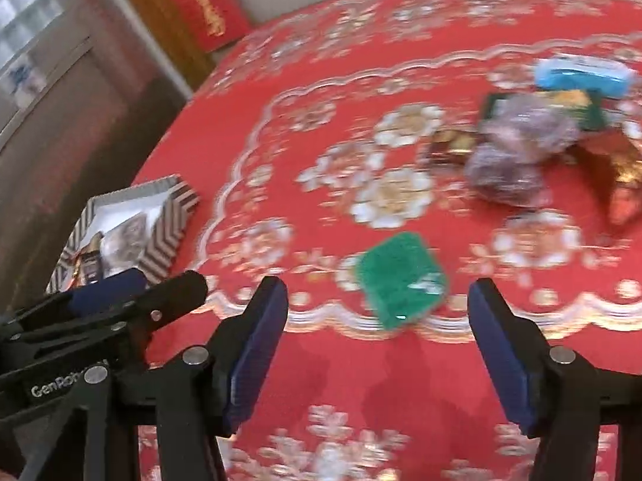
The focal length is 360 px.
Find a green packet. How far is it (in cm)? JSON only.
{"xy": [401, 279], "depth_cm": 19.6}
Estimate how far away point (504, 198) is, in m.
0.20
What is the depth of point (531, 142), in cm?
19.5
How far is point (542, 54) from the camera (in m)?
0.30
